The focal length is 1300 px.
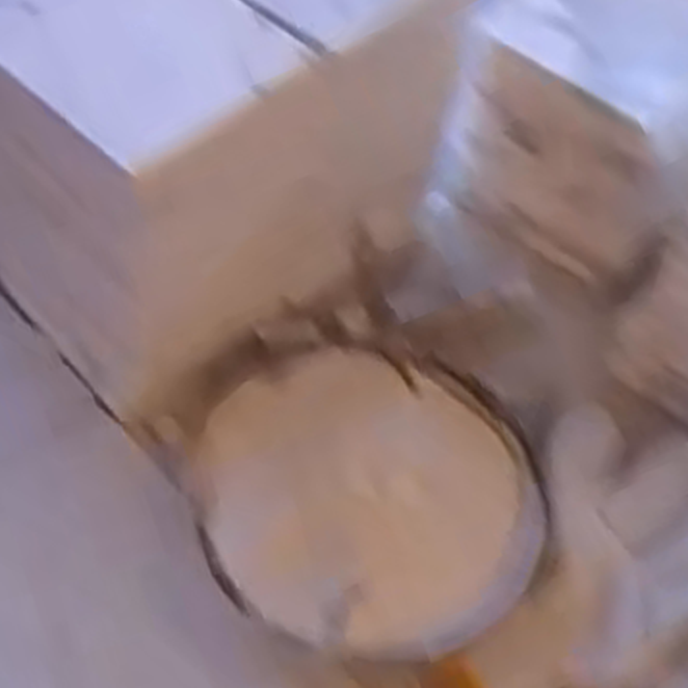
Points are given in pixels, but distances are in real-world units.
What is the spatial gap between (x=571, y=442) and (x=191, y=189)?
225mm

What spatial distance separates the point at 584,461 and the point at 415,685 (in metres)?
0.13

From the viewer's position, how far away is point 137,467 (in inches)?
23.89

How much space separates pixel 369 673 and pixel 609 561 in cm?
12.1

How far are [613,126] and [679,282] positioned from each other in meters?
0.08

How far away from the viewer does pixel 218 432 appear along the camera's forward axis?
0.61m

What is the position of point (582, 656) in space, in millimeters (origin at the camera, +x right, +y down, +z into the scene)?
(99, 130, 581)

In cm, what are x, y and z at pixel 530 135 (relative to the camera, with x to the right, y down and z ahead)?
(9.6, -10.8, 67.4)

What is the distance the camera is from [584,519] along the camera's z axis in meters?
0.61

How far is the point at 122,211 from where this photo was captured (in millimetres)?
510

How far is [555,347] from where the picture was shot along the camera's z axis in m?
0.66

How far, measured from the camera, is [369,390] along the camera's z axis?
2.000 ft

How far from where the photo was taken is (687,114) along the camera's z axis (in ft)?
1.98

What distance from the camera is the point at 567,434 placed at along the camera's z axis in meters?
0.63

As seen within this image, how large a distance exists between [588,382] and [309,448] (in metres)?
0.15

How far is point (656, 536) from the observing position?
61.4cm

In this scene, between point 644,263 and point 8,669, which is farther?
point 644,263

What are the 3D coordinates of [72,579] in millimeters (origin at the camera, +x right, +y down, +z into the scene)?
(-121, 103, 582)

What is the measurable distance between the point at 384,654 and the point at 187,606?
0.282ft
